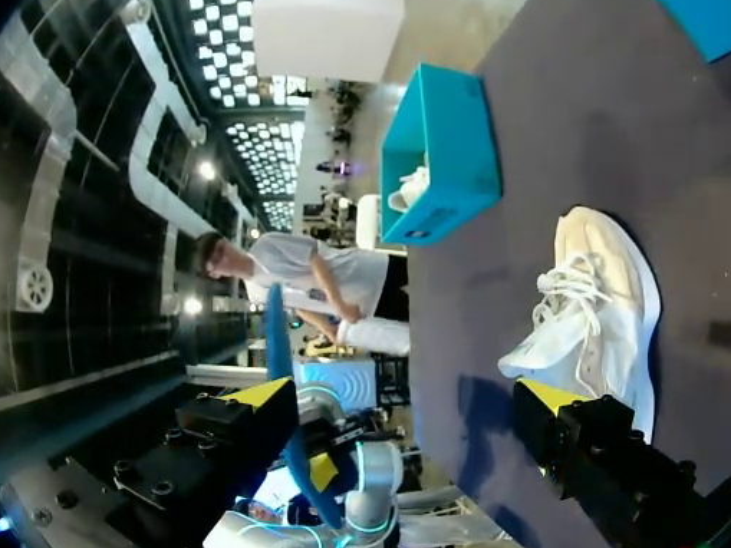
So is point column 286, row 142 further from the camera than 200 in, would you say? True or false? True.
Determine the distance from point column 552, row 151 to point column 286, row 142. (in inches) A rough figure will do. 295 in.
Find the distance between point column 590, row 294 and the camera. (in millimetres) 206 mm.
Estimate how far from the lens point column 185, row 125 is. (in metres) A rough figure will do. 5.40 m.
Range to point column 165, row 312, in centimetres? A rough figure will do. 544 cm.
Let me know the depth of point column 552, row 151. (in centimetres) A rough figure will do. 34 cm.
